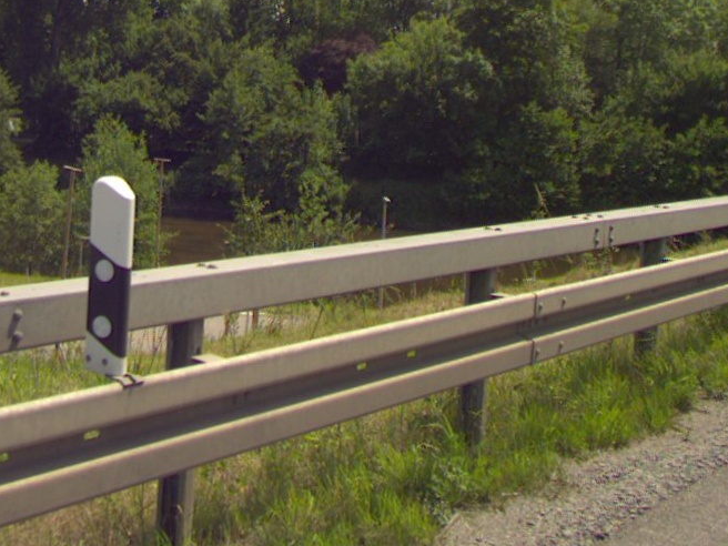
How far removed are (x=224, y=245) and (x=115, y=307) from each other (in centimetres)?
1343

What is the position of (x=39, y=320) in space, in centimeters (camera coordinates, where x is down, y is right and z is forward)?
(154, -977, 3289)

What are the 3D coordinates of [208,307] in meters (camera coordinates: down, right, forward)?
(1.19, -5.16, 37.11)

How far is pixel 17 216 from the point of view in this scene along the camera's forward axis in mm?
44079

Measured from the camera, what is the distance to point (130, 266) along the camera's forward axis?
45.6 metres

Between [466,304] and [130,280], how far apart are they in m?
27.7

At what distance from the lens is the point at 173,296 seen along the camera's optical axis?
3856 cm

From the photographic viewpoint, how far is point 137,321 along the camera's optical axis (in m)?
34.2

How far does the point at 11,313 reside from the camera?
33.2 m

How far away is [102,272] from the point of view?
148 ft

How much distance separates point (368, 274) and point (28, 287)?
15079 mm

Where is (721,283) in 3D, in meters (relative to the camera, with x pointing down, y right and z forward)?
(0.02, 1.93, 7.00)

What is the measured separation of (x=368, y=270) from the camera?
4555 centimetres

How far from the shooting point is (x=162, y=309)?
36129 mm

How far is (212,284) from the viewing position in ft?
133
